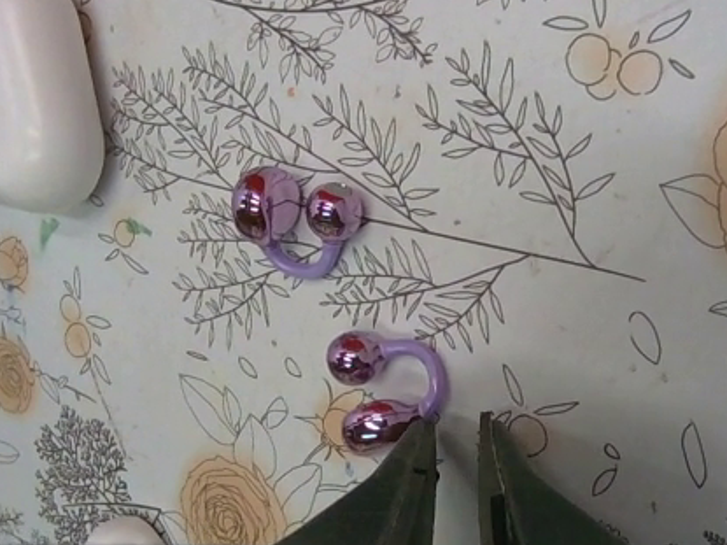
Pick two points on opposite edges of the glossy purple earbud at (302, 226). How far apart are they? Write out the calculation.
Actual span ≈ 2.7 cm
Edges: (232, 208), (349, 238)
Apparent span = sqrt((349 - 232)^2 + (238 - 208)^2) = 121 px
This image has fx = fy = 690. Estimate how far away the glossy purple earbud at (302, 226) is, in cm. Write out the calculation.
Distance from the camera = focal length * actual span / apparent span = 690 * 2.7 / 121 = 15.4 cm
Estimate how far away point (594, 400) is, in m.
0.14
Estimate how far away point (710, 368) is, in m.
0.13
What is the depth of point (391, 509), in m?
0.09
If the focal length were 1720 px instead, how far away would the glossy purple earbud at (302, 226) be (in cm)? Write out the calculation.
Distance from the camera = focal length * actual span / apparent span = 1720 * 2.7 / 121 = 38.4 cm
